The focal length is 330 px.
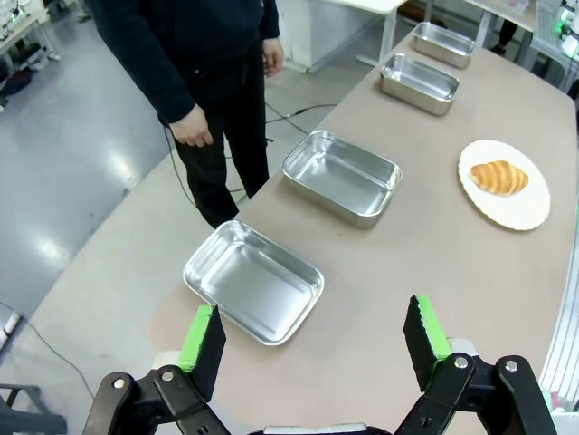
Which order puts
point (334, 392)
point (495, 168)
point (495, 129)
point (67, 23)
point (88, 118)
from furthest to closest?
point (67, 23)
point (88, 118)
point (495, 129)
point (495, 168)
point (334, 392)

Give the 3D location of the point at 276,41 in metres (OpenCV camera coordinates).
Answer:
(-0.041, -0.552, 0.898)

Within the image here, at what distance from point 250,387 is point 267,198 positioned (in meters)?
0.319

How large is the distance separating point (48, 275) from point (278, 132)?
5.281 ft

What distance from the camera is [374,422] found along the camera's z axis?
38.6 cm

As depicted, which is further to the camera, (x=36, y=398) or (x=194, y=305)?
(x=36, y=398)

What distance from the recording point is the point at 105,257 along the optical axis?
1.563 metres

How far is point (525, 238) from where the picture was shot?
512 mm

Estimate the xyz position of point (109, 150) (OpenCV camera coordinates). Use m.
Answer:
(-1.218, -0.481, 1.950)

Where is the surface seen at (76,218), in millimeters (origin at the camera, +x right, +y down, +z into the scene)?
(-1291, -22, 1699)

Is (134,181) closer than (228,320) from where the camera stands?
No

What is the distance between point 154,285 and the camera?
4.857 feet

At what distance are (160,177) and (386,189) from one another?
5.088ft

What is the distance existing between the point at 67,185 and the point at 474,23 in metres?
4.092

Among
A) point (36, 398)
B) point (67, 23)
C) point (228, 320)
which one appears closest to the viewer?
point (228, 320)

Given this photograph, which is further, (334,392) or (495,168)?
(495,168)

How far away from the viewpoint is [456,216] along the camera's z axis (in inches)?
21.47

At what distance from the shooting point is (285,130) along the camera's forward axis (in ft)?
6.244

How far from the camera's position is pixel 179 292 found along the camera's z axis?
503 millimetres

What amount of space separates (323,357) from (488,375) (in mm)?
384

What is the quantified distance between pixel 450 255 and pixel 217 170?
0.835 m

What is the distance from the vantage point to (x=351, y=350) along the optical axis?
44.4cm

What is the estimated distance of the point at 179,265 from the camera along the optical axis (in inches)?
60.08
